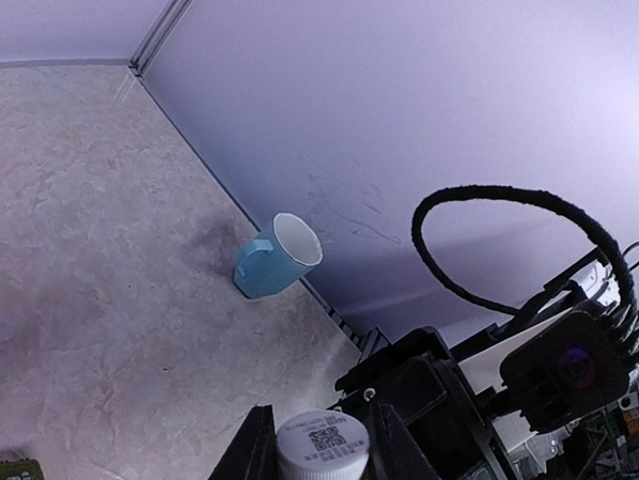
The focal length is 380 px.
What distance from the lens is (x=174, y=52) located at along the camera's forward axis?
668mm

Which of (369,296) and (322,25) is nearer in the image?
(322,25)

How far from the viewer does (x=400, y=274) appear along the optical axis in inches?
25.68

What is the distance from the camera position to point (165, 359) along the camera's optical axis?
1.213 ft

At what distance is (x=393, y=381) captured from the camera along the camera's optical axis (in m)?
0.143

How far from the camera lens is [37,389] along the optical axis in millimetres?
250

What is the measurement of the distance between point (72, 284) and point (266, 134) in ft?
1.417

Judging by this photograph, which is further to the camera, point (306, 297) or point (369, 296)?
point (369, 296)

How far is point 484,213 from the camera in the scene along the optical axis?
56.7cm

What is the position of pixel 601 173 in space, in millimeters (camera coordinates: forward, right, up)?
(474, 444, 103)

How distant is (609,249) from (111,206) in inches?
19.43

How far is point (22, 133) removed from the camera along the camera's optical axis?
0.372 meters

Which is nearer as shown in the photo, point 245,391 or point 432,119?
point 245,391

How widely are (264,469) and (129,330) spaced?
0.349 meters

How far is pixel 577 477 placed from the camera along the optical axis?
2.438 metres

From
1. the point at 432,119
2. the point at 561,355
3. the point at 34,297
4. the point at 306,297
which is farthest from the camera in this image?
the point at 306,297

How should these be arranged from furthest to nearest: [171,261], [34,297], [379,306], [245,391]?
[379,306] → [171,261] → [245,391] → [34,297]

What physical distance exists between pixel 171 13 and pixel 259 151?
0.344 metres

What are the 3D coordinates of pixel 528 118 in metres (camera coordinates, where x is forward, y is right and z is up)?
(0.493, 0.318, 0.184)

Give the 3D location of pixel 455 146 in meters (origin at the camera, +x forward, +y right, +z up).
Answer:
(0.551, 0.212, 0.144)

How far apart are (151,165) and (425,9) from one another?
0.486m

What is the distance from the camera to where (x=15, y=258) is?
297 mm

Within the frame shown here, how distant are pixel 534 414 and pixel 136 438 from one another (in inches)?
13.08
